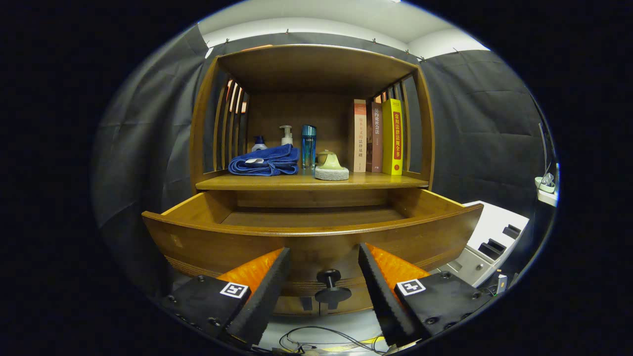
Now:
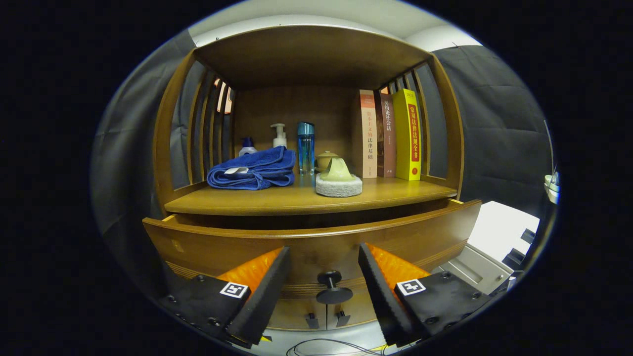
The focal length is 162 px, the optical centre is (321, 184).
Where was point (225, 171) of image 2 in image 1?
[246, 161]
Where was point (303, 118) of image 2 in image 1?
[307, 121]
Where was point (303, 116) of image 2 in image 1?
[307, 119]
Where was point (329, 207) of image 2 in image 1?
[323, 186]
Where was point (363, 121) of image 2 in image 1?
[356, 126]
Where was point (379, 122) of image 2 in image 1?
[369, 126]
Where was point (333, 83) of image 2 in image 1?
[333, 91]
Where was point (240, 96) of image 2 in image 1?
[253, 99]
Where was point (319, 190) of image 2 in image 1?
[316, 175]
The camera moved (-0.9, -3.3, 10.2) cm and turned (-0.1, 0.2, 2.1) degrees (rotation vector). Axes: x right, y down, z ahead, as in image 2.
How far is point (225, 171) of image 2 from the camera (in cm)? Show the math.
Match in image 1: (246, 161)
Lens distortion: too large to triangulate
Depth ≈ 28.4 cm
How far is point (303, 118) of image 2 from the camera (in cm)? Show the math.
Match in image 1: (307, 121)
Lens distortion: too large to triangulate
Depth ≈ 52.4 cm
